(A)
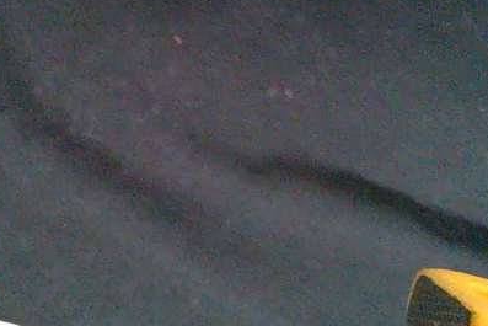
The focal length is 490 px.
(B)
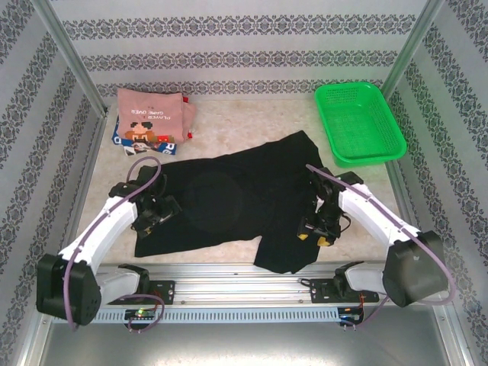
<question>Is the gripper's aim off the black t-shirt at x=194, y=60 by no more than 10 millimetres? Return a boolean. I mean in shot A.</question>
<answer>false</answer>
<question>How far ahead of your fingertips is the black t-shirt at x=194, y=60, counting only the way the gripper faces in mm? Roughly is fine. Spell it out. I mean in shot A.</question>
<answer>seventy-four millimetres</answer>
